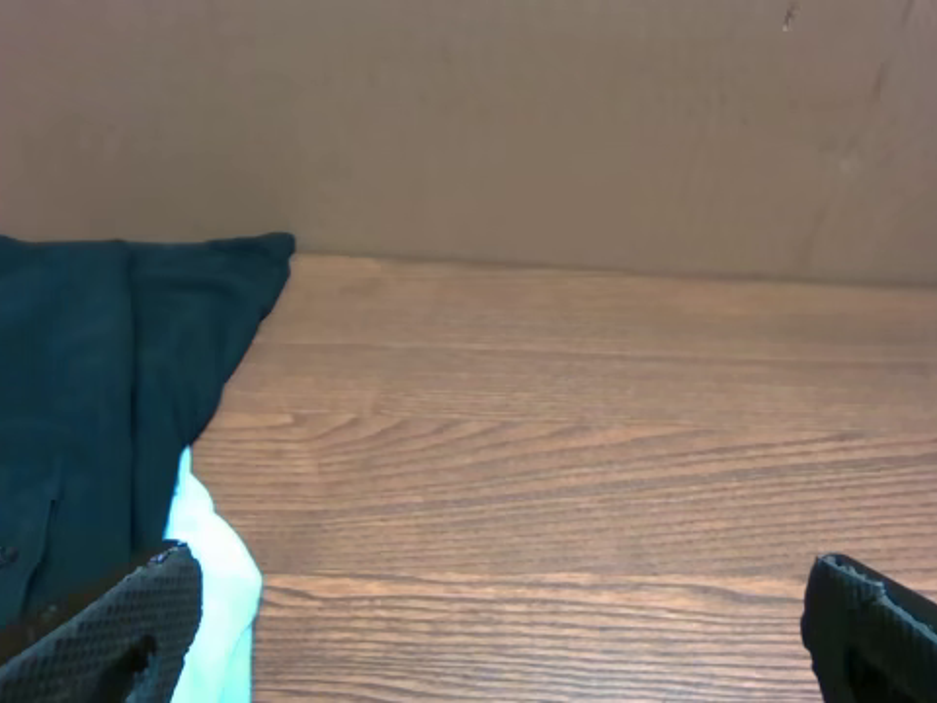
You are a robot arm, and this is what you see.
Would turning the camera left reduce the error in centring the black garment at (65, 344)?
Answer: yes
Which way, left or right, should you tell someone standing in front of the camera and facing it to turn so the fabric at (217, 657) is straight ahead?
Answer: right
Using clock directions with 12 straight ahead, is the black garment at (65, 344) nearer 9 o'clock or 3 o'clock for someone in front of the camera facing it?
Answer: 3 o'clock
